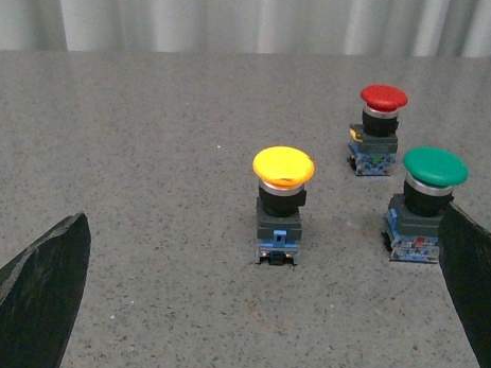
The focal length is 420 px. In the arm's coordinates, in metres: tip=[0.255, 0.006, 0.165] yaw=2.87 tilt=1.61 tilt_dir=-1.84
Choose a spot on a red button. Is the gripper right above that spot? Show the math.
Red button: pixel (378, 129)
Where the gripper would land: below the image
Error right in the image ≈ 0.131 m
Error up in the image ≈ 0.243 m
Image right, in the arm's axes = (cos(yaw), sin(yaw)) = (cos(2.87), sin(2.87)) = (-0.963, 0.268)
Image up, in the arm's axes = (-sin(yaw), cos(yaw)) = (-0.268, -0.963)
Move = error right × image right + error up × image up = 0.131 × (-0.963, 0.268) + 0.243 × (-0.268, -0.963) = (-0.191, -0.199) m
Target = tip + move = (0.255, 0.006) + (-0.191, -0.199) = (0.064, -0.193) m
Length of the move = √((-0.191)² + (-0.199)²) = 0.276 m
Lined up (within 0.02 m)? 0.276 ≥ 0.02, so no
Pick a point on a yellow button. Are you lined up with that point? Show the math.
Yellow button: pixel (282, 206)
Where the gripper would land: below the image
Error right in the image ≈ 0.033 m
Error up in the image ≈ 0.137 m
Image right, in the arm's axes = (cos(yaw), sin(yaw)) = (cos(2.87), sin(2.87)) = (-0.963, 0.268)
Image up, in the arm's axes = (-sin(yaw), cos(yaw)) = (-0.268, -0.963)
Move = error right × image right + error up × image up = 0.033 × (-0.963, 0.268) + 0.137 × (-0.268, -0.963) = (-0.068, -0.123) m
Target = tip + move = (0.255, 0.006) + (-0.068, -0.123) = (0.187, -0.117) m
Length of the move = √((-0.068)² + (-0.123)²) = 0.141 m
Lined up (within 0.02 m)? 0.141 ≥ 0.02, so no
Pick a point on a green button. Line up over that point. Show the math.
Green button: pixel (425, 206)
Where the gripper would land: below the image
Error right in the image ≈ 0.127 m
Error up in the image ≈ 0.139 m
Image right, in the arm's axes = (cos(yaw), sin(yaw)) = (cos(2.87), sin(2.87)) = (-0.963, 0.268)
Image up, in the arm's axes = (-sin(yaw), cos(yaw)) = (-0.268, -0.963)
Move = error right × image right + error up × image up = 0.127 × (-0.963, 0.268) + 0.139 × (-0.268, -0.963) = (-0.160, -0.100) m
Target = tip + move = (0.255, 0.006) + (-0.160, -0.100) = (0.095, -0.094) m
Length of the move = √((-0.160)² + (-0.100)²) = 0.189 m
Already lined up (within 0.02 m)? 0.189 ≥ 0.02, so no
